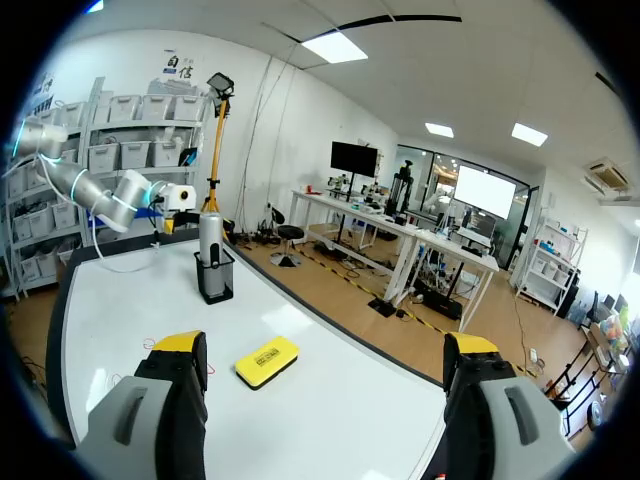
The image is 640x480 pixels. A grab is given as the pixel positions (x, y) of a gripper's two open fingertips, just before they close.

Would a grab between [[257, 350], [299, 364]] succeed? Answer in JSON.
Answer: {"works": true}

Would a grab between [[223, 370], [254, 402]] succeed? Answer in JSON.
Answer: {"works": false, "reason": "slips"}

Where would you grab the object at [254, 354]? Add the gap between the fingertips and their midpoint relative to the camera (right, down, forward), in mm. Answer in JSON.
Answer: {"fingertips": [[242, 356], [287, 383]], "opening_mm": 89, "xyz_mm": [-99, 201, 286]}

